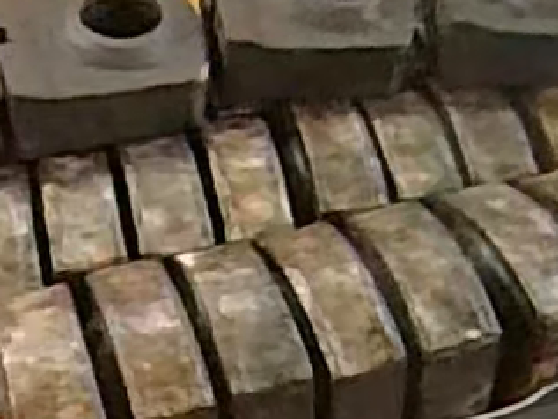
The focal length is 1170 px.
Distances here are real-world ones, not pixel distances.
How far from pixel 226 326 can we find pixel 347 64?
314 mm

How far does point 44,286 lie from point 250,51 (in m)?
0.284

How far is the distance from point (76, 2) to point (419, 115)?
1.110 ft

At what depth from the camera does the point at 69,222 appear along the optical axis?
0.987 m

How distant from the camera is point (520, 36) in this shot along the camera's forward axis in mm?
1087

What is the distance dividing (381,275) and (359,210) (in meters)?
0.081

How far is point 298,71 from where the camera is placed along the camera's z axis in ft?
3.561

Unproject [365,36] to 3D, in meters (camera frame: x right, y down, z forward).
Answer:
(0.079, -0.159, 1.086)

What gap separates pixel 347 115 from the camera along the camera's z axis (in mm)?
1060

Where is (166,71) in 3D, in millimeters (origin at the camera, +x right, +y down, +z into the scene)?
(-100, -123, 1040)

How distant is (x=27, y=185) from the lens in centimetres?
101.4

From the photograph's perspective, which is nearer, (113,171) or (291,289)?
(291,289)

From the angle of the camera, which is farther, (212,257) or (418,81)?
(418,81)

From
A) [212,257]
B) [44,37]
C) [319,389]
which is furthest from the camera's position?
[44,37]

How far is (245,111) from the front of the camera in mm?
1094

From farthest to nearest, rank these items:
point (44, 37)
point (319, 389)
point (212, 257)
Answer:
point (44, 37) → point (212, 257) → point (319, 389)

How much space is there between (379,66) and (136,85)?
22.7 cm

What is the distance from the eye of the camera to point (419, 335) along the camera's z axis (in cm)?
90.5

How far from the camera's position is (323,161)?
1036mm

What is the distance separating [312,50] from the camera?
3.533 feet

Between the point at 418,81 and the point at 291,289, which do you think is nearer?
the point at 291,289

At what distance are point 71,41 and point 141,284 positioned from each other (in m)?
0.260

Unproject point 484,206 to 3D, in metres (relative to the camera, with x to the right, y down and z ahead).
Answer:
(0.174, -0.002, 1.002)
